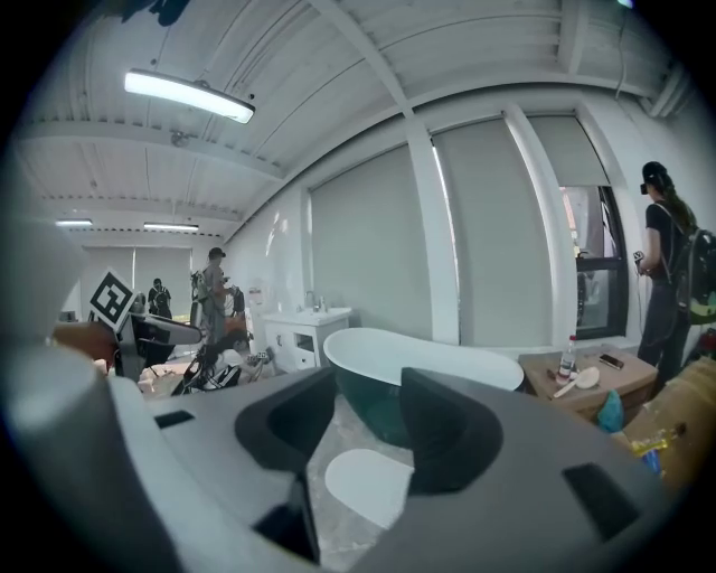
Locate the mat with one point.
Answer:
(367, 486)

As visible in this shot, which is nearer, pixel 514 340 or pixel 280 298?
pixel 514 340

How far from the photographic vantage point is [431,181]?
128.7 centimetres

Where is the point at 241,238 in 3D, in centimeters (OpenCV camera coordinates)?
(-298.7, -116.8, 352.6)

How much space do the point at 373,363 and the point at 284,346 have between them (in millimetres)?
970

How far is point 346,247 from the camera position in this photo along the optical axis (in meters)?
1.972

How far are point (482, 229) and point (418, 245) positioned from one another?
57.5 cm

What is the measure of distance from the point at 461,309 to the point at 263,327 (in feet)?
9.518

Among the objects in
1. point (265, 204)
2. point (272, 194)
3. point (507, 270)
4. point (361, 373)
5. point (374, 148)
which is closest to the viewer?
point (361, 373)

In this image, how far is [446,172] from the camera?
1.321 m

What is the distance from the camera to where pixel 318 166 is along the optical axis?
76.37 inches

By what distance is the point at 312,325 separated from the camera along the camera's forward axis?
1.387m

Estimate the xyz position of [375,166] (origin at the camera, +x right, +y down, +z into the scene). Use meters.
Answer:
(0.138, -1.391, 1.707)

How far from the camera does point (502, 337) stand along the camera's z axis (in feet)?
3.765

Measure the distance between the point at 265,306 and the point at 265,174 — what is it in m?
2.096

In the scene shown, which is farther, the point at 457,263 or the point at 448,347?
the point at 457,263

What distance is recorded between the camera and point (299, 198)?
2.206 meters

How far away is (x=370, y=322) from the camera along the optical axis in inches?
71.38
